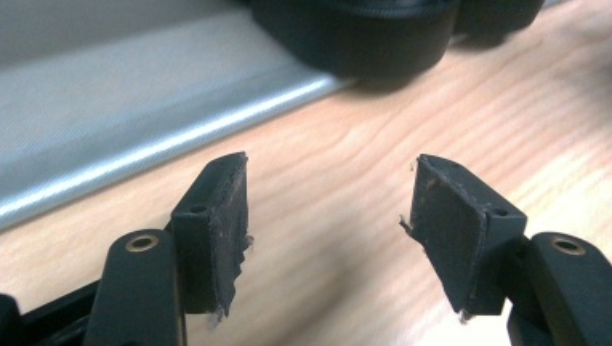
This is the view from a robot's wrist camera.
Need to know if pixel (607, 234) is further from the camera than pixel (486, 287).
Yes.
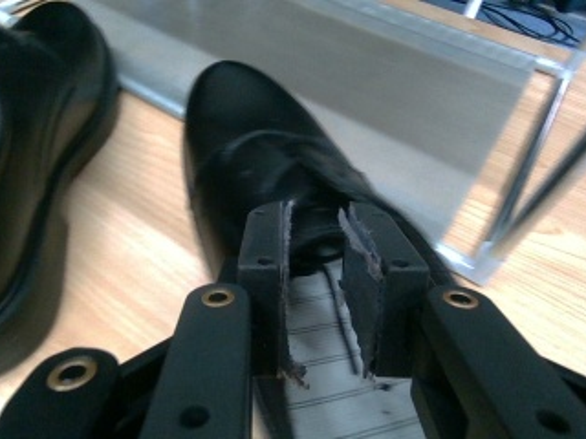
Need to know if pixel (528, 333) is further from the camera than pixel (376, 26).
No.
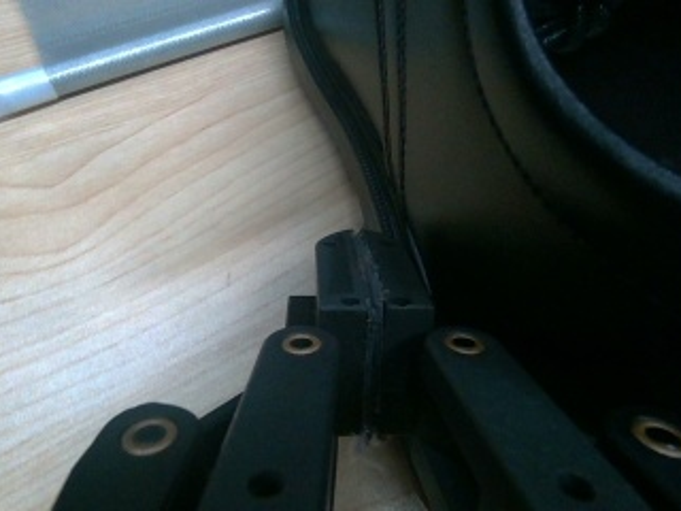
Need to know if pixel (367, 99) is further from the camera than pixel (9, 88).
No.
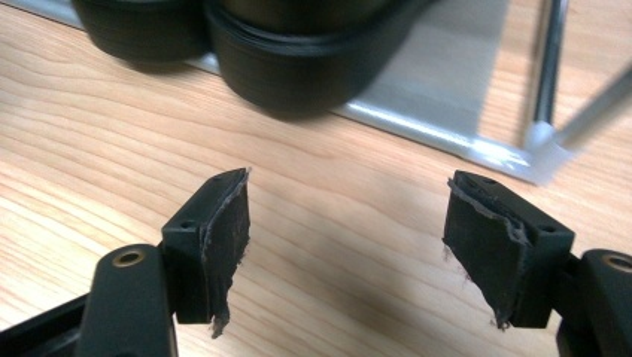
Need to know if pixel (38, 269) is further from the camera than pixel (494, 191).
Yes.
